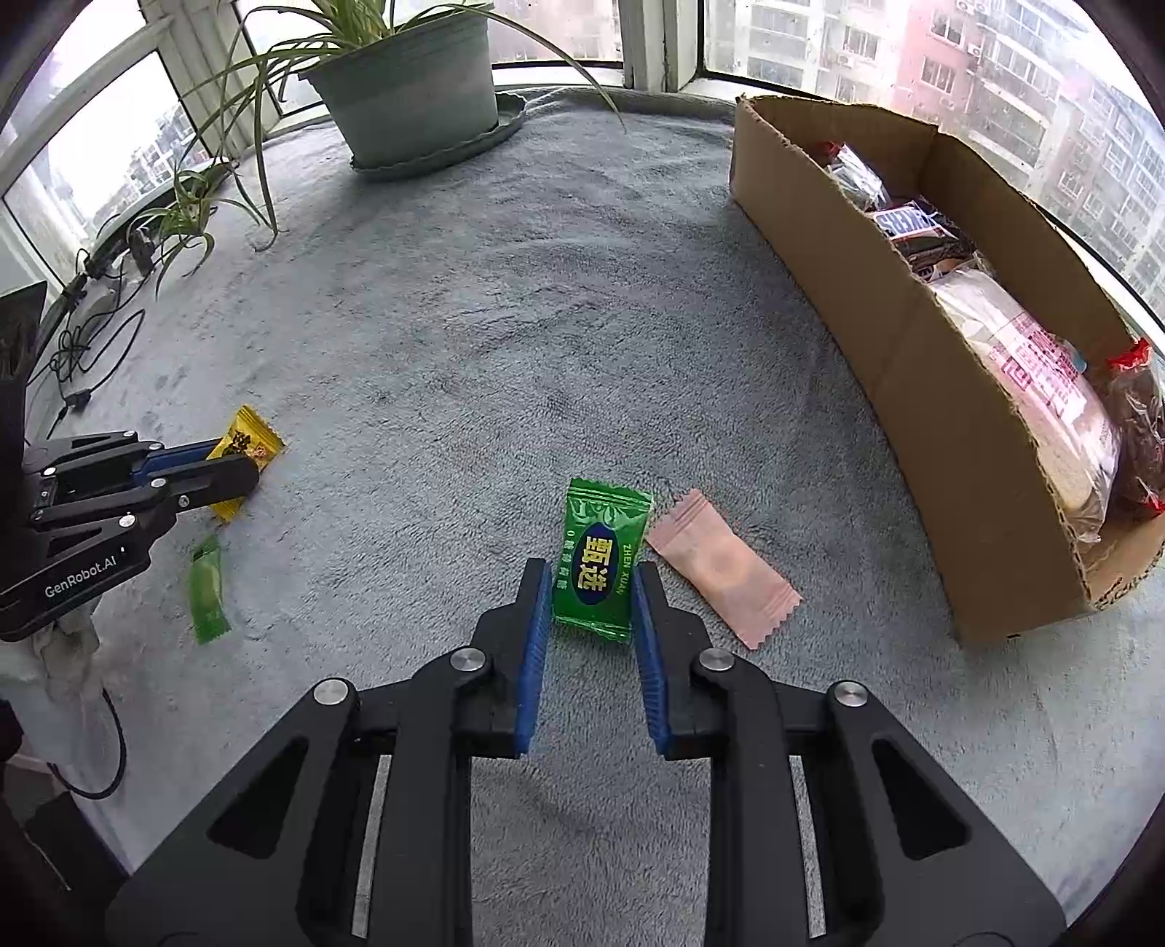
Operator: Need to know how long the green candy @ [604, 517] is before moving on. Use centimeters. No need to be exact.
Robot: Roughly 4 centimeters.
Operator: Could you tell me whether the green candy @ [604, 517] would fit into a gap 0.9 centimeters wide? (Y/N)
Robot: N.
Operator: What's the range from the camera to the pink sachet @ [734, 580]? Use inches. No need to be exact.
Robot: Roughly 5 inches.
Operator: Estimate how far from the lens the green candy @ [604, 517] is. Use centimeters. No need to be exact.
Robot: Roughly 12 centimeters.
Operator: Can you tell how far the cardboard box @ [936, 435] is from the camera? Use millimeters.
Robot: Roughly 108 millimeters.
